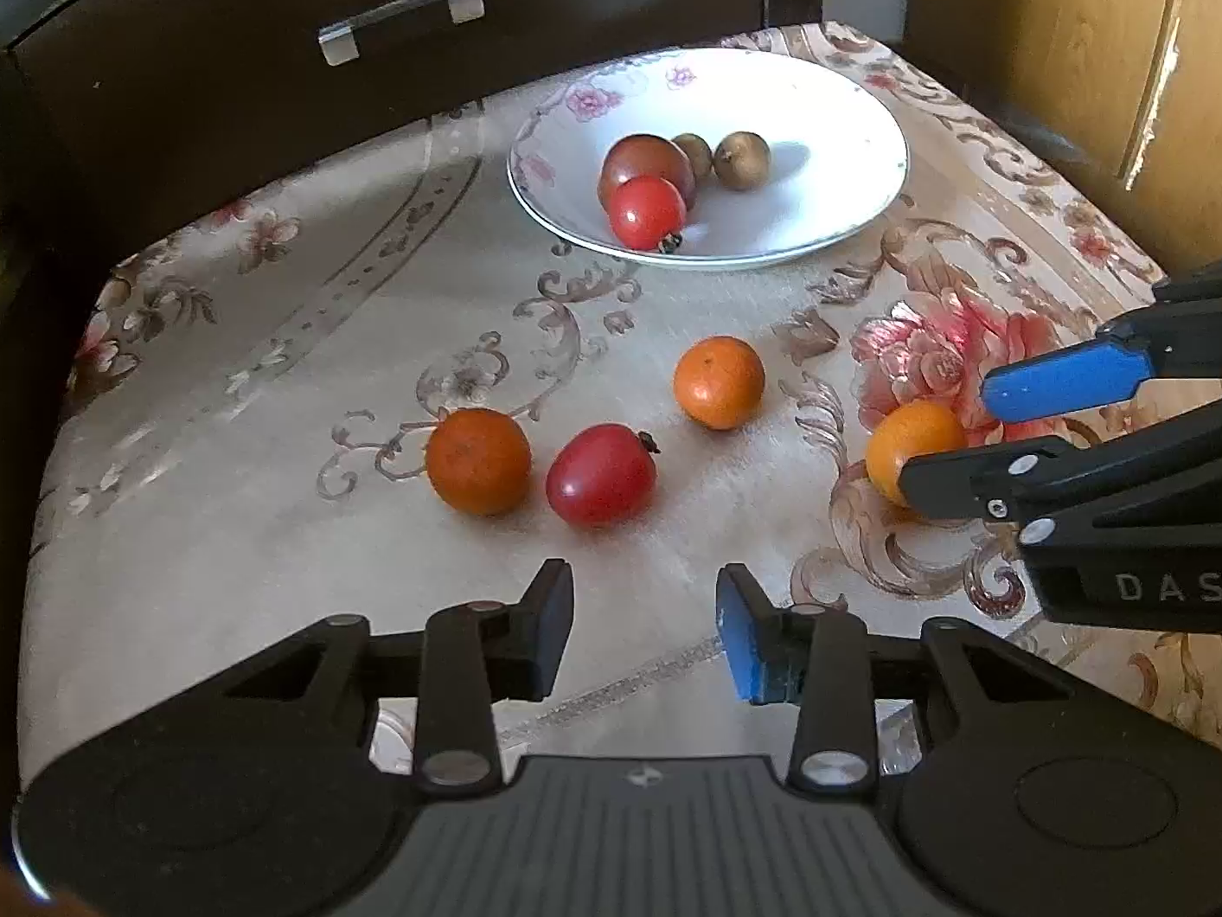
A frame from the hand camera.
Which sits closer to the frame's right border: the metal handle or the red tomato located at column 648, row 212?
the red tomato

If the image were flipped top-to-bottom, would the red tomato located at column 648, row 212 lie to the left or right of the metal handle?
right

